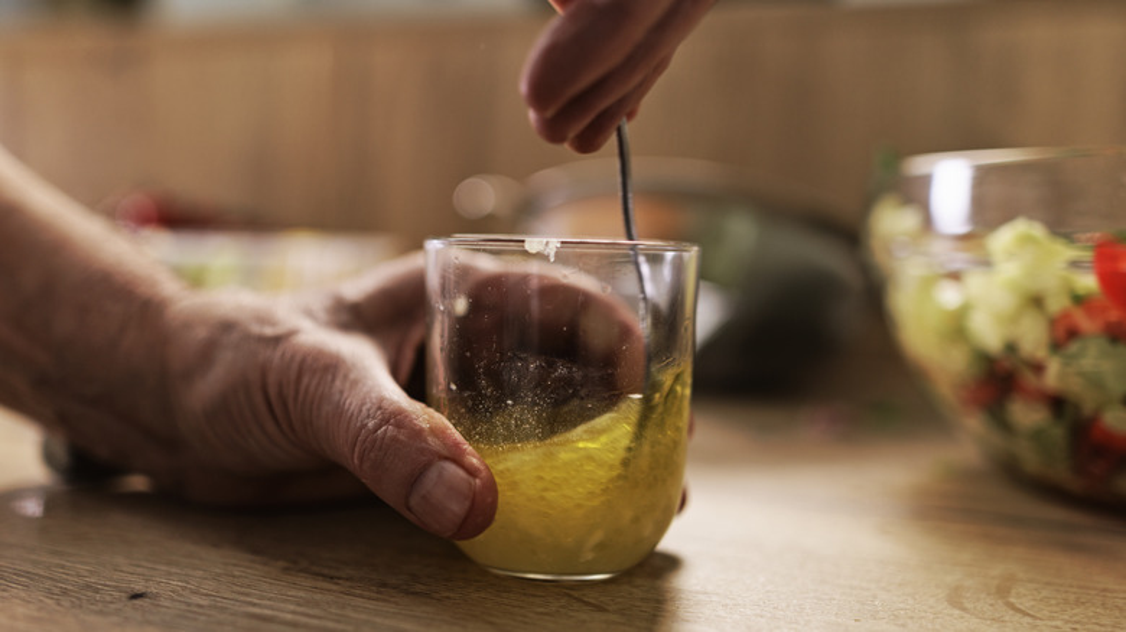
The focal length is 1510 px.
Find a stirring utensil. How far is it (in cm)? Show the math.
Pixel: (643, 286)
Endpoints: (622, 119), (628, 465)
Size in the image = sqrt((628 - 622)**2 + (465 - 119)**2) = 346 px
Real size ~ 9.0 cm
Distance from the camera = focal length * real size / size in the image = 1510 * 9.0 / 346 = 39.3 cm
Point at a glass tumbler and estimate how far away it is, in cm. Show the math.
Pixel: (568, 391)
Endpoints: (544, 238), (594, 579)
Size in the image = sqrt((594 - 544)**2 + (579 - 238)**2) = 345 px
Real size ~ 8.6 cm
Distance from the camera = focal length * real size / size in the image = 1510 * 8.6 / 345 = 37.6 cm
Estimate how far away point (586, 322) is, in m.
0.371
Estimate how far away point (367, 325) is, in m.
0.452
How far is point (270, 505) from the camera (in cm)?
45.5
